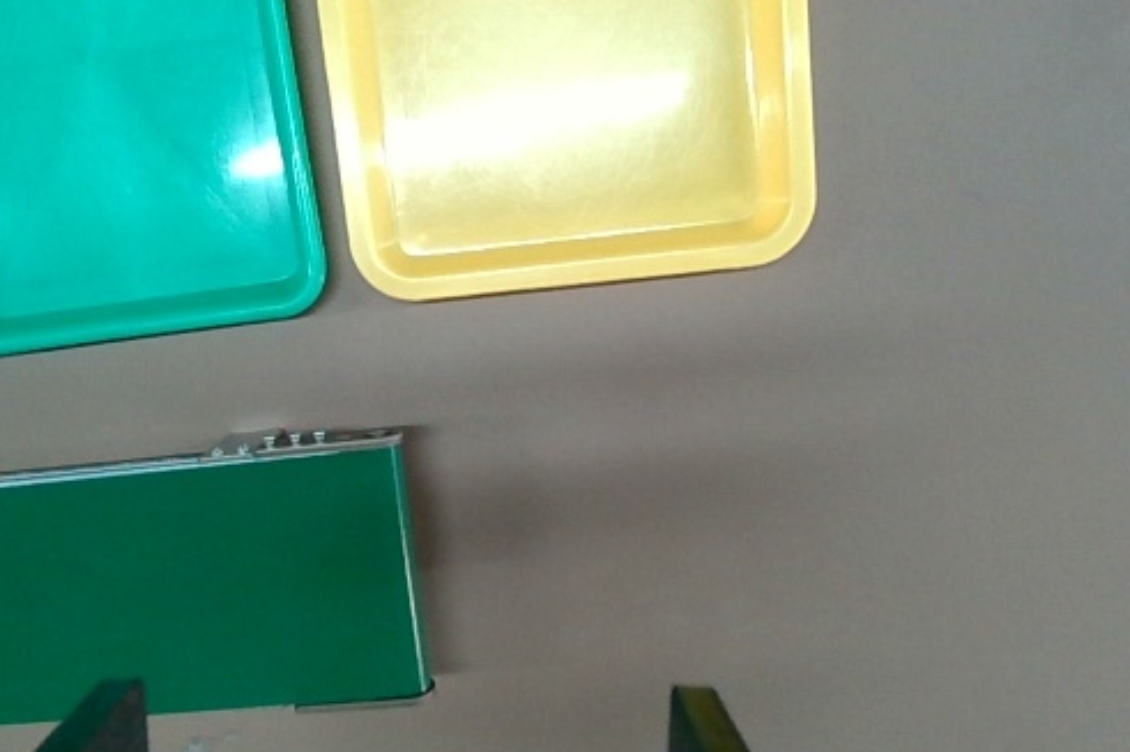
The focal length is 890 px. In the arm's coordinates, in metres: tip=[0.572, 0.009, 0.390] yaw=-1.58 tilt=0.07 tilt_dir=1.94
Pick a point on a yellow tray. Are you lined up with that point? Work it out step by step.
Yellow tray: at (565, 10)
Spot straight below the gripper: (496, 389)
Offset right in the image ≈ 0.041 m
Offset up in the image ≈ 0.221 m
Image right, in the arm's axes = (cos(yaw), sin(yaw)) = (cos(-1.58), sin(-1.58)) = (-0.009, -1.000)
Image up, in the arm's axes = (-sin(yaw), cos(yaw)) = (1.000, -0.009)
Move = offset right · image right + offset up · image up = 0.041 · (-0.009, -1.000) + 0.221 · (1.000, -0.009) = (0.221, -0.043) m
Goal = tip + move = (0.572, 0.009) + (0.221, -0.043) = (0.793, -0.034) m
Length of the move = √(0.221² + (-0.043)²) = 0.225 m
Lined up (within 0.02 m)? 0.225 ≥ 0.02, so no
